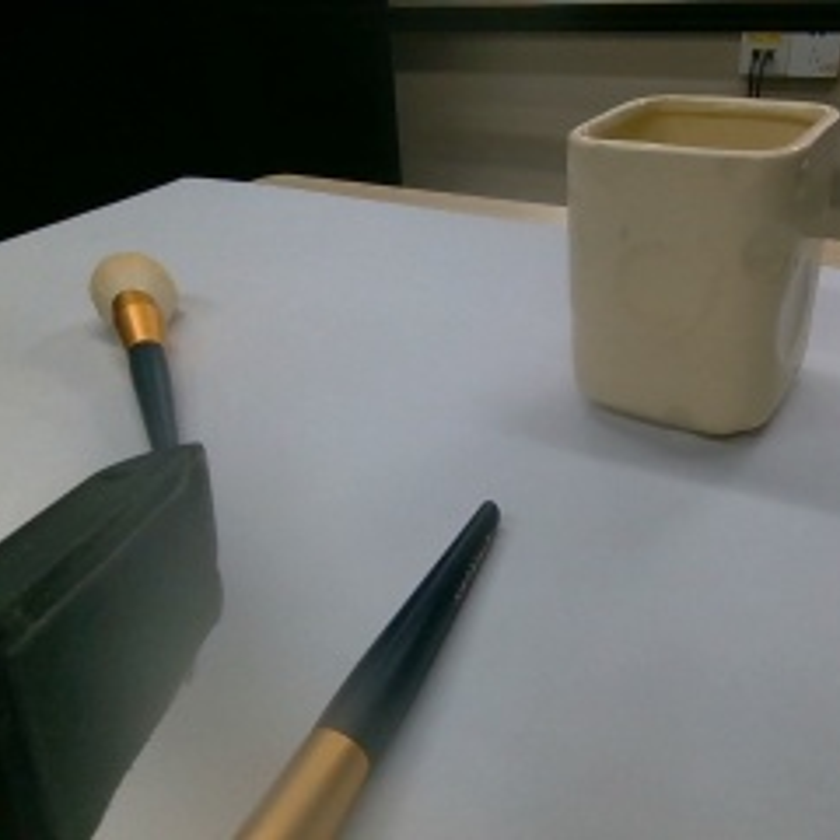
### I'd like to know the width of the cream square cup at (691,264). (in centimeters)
8.9 centimeters.

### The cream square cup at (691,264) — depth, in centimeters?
25.4 centimeters.

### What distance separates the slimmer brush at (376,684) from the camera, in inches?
7.5 inches.

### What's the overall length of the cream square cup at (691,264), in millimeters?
133 millimeters.

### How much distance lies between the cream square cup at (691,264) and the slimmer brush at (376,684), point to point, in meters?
0.164 meters.

